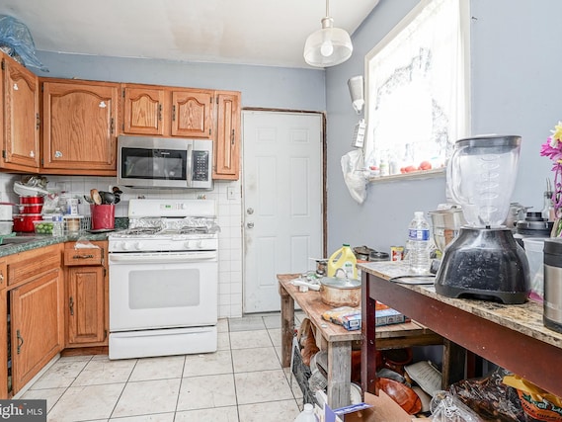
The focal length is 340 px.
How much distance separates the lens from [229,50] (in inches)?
125

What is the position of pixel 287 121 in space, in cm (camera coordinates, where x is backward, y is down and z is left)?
(-354, -94, -8)

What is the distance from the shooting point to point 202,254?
2.66 meters

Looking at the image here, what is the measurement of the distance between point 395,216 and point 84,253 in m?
2.29

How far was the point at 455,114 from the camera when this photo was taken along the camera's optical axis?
5.34 ft

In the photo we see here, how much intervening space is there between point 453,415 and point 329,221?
257 cm

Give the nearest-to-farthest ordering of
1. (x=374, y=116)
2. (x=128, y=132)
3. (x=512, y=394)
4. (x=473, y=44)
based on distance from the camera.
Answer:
(x=512, y=394) → (x=473, y=44) → (x=374, y=116) → (x=128, y=132)

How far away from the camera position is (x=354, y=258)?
1.81 m

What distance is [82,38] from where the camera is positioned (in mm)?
2942

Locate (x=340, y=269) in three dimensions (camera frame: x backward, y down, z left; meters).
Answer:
(-1.76, 0.31, -0.31)

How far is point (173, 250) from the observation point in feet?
8.67

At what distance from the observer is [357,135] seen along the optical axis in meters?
2.55

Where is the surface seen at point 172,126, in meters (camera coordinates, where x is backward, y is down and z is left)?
(-3.05, -0.75, 0.96)

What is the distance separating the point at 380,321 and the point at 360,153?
1.56 metres

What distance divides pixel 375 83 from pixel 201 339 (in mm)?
2341

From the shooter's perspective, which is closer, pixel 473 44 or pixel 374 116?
pixel 473 44

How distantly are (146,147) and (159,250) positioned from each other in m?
0.91

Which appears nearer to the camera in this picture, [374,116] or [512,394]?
[512,394]

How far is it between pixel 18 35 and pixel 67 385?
2569 mm

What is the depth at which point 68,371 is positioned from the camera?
2436 mm

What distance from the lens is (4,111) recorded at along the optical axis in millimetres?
2417

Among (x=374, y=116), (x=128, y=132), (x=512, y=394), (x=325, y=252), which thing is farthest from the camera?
(x=325, y=252)

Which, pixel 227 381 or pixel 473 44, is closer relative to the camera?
pixel 473 44
